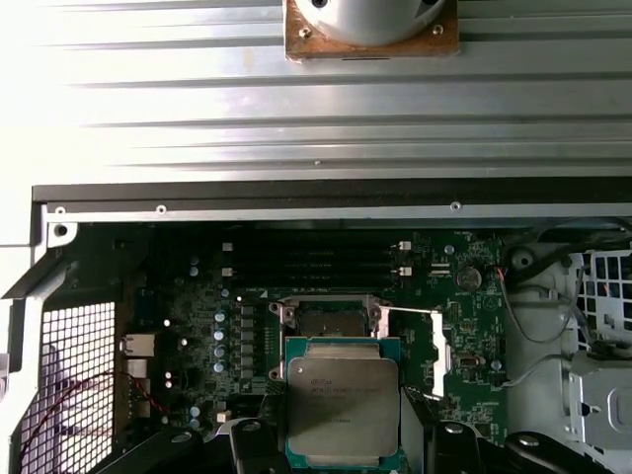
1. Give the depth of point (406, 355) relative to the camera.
Maybe 32.0 centimetres.
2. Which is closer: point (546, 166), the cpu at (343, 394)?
Pretty sure it's the cpu at (343, 394).
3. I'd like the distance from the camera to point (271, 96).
I'd estimate 36.2 centimetres.
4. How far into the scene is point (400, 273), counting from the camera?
Point (400, 273) sits about 31.1 centimetres away.
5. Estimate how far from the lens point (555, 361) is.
Point (555, 361) sits about 33.1 centimetres away.
